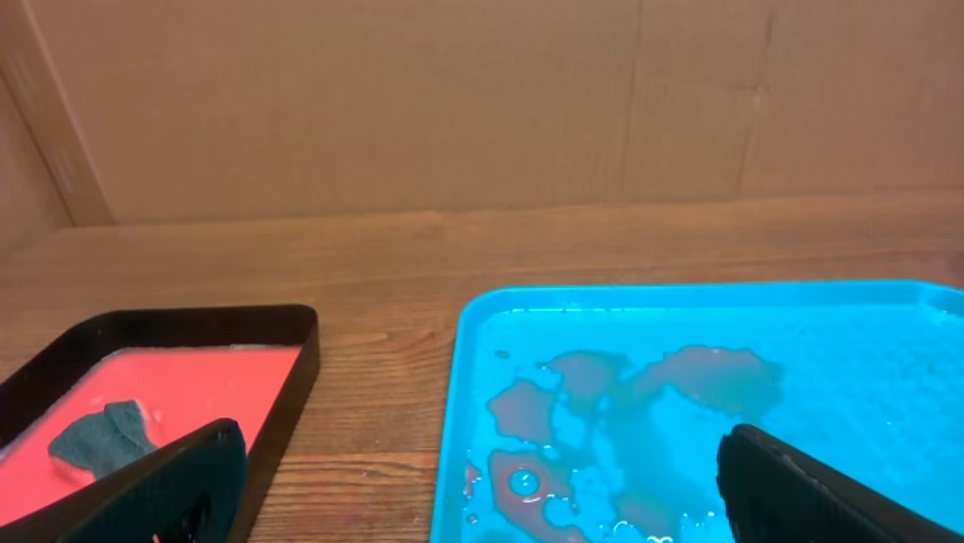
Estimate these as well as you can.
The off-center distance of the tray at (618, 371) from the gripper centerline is 10 cm to the right.
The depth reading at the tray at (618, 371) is 35 cm.
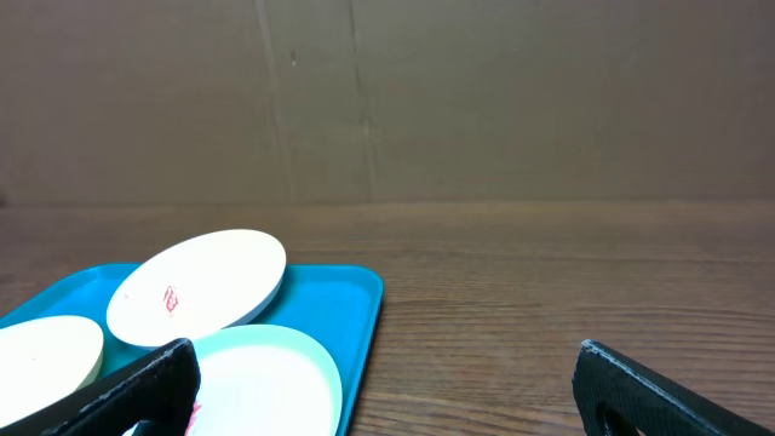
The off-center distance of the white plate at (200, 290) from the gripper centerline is 21 cm to the left.
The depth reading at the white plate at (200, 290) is 44 cm.
